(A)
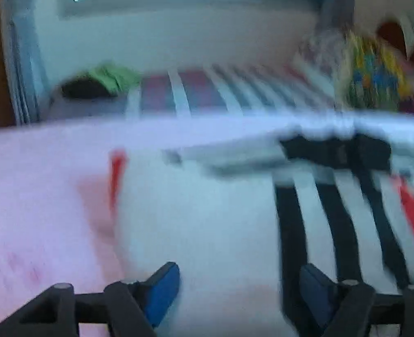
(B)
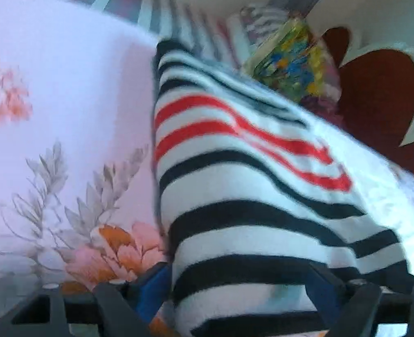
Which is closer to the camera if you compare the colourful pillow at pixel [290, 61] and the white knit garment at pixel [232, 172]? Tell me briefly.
The white knit garment, by the look of it.
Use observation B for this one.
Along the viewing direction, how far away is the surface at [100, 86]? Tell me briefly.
Looks like 24.8 cm.
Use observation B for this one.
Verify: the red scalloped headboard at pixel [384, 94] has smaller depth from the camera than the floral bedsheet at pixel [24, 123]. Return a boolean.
false
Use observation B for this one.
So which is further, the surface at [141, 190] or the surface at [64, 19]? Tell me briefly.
Looks like the surface at [64, 19].
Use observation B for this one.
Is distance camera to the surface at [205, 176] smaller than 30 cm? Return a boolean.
true
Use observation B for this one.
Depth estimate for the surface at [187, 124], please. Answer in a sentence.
It's about 21.7 cm away.
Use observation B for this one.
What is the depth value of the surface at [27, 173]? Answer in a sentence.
The depth is 15.9 cm.
